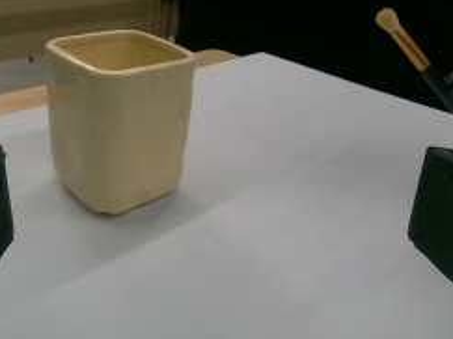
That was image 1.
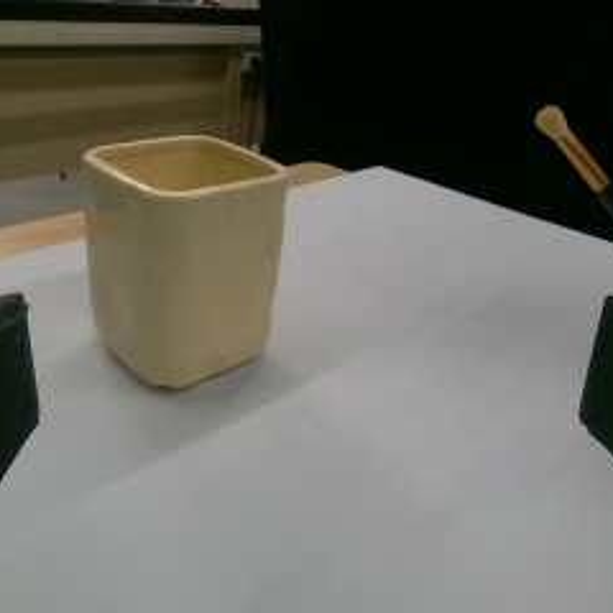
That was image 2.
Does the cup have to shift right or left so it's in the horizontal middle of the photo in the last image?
Right
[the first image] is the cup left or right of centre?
Left
